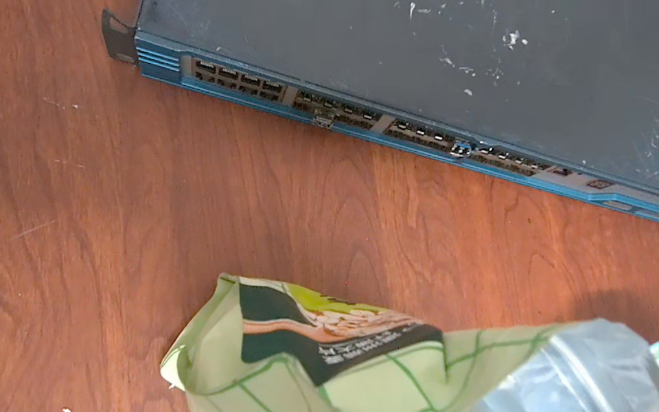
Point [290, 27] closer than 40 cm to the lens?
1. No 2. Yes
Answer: 2. Yes
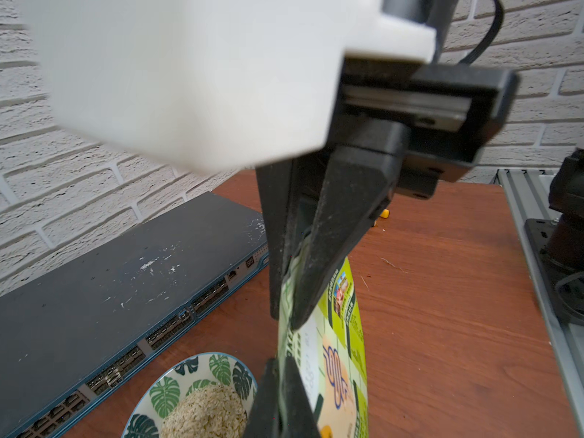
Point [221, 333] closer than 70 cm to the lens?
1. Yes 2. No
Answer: 1. Yes
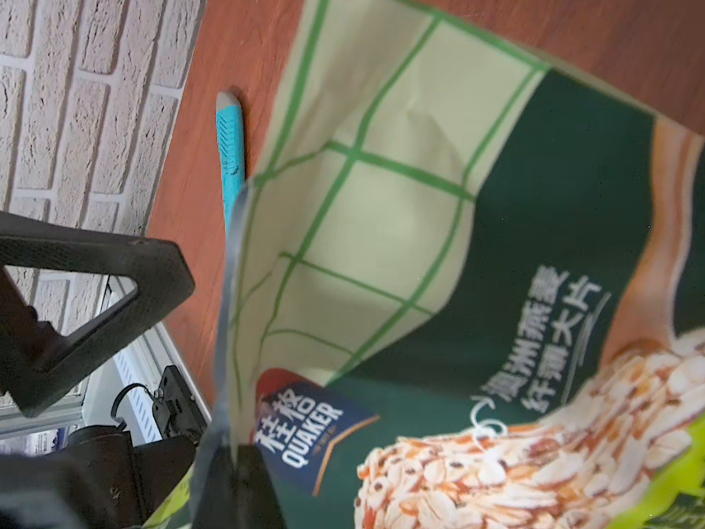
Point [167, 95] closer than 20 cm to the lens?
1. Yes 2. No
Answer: 2. No
